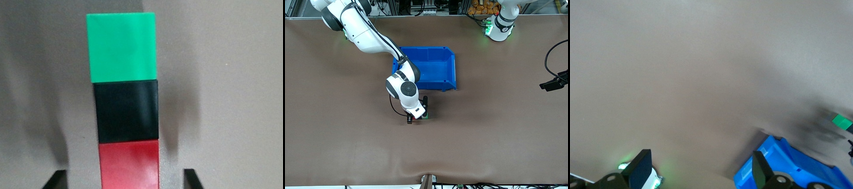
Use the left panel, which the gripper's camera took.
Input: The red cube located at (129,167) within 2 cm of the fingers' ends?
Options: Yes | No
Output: No
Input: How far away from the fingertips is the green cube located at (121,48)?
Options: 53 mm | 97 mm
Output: 97 mm
